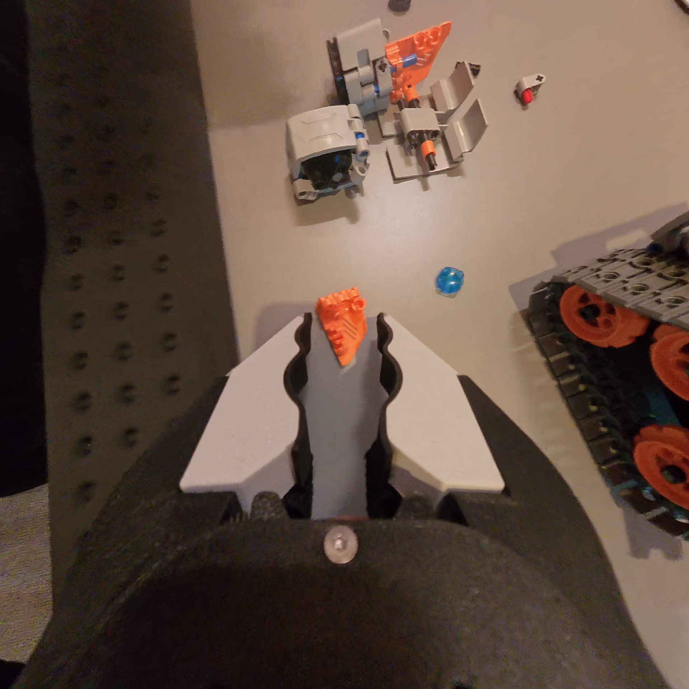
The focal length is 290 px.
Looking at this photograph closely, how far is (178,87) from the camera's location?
17.7 cm

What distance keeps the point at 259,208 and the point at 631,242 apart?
22.8 cm

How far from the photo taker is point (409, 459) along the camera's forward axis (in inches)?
2.67

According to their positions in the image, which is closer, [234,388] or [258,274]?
[234,388]

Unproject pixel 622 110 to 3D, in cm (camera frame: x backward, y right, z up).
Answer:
(-18.9, 18.1, 15.3)

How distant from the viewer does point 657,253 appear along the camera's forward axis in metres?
0.127

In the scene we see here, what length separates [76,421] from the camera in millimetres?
142

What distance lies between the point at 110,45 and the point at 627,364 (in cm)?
35.3

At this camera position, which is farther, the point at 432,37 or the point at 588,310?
the point at 432,37

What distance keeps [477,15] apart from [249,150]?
187 millimetres

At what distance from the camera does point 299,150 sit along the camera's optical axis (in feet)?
0.494

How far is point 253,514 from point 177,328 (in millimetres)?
119

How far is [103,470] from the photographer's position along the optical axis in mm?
138

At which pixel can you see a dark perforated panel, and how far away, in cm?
[119,223], 15.8 cm

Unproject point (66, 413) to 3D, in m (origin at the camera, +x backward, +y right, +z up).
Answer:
(-0.143, -0.137, -0.034)

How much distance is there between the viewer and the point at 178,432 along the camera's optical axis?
0.241ft

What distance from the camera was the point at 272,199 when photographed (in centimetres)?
18.2

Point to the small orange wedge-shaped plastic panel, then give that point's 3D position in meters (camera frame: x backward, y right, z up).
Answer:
(343, 328), at (-0.162, -0.001, 0.009)
